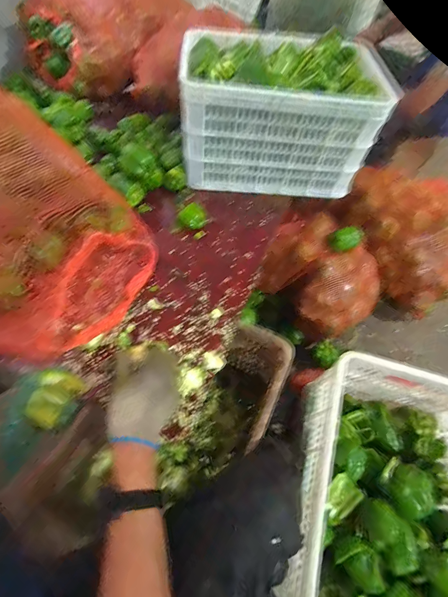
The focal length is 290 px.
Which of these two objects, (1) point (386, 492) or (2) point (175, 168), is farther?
(2) point (175, 168)

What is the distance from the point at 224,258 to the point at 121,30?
883 millimetres

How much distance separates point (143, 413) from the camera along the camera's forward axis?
0.419 metres

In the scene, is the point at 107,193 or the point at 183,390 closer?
the point at 183,390

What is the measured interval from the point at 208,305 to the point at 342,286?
0.419 meters

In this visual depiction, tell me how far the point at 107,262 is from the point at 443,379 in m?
0.797

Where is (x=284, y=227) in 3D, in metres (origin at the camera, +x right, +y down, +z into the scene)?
(0.192, -0.225, 0.938)

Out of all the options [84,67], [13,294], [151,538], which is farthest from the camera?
[84,67]

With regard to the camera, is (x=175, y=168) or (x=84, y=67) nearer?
(x=175, y=168)

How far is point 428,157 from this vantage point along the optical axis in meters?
1.214

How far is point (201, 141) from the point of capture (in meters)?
0.760

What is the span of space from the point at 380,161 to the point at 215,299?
1.089 metres

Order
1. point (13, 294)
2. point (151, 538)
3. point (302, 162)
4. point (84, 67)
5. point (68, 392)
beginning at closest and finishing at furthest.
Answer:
point (151, 538) < point (68, 392) < point (13, 294) < point (302, 162) < point (84, 67)

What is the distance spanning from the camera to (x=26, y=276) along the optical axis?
0.599 meters

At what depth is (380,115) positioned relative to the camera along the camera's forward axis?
0.700 metres

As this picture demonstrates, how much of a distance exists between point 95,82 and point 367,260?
105.1cm

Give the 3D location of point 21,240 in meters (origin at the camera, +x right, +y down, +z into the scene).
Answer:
(-0.421, -0.121, 0.612)

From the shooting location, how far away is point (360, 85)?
705 mm

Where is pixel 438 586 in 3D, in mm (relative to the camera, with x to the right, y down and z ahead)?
(380, 510, 521)

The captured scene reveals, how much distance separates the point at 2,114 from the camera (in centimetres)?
59.0

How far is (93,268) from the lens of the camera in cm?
67.8

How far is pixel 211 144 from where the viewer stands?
2.524 feet

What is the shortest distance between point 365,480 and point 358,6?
186.6 cm
